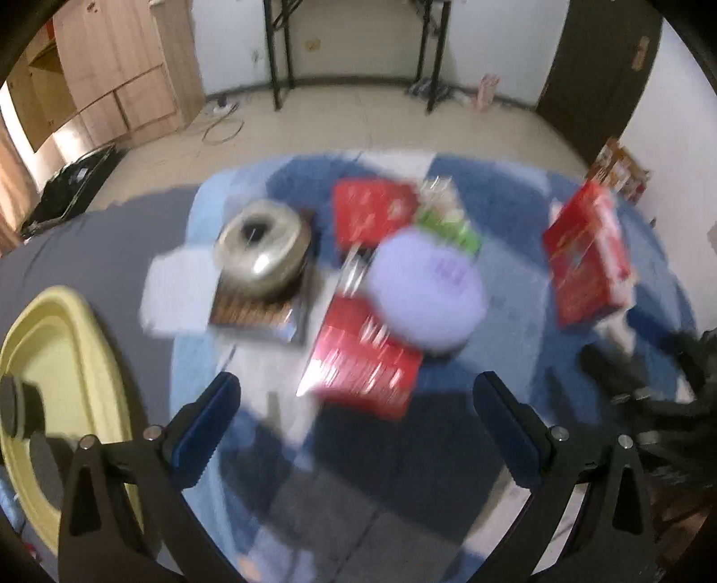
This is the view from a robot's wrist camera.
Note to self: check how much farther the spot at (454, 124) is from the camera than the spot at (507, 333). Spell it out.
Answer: one hundred seven centimetres
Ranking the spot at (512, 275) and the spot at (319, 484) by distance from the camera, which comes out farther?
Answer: the spot at (512, 275)
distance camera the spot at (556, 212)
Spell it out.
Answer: twenty-one centimetres
